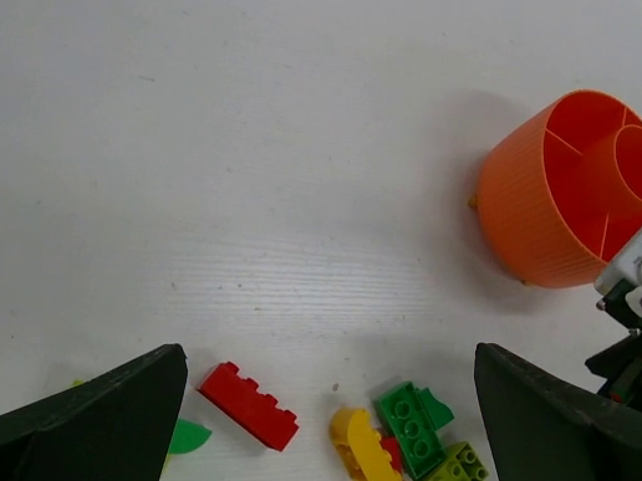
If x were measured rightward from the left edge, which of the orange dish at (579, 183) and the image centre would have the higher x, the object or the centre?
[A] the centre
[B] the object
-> B
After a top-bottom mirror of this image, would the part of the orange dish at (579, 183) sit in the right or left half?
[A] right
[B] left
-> A
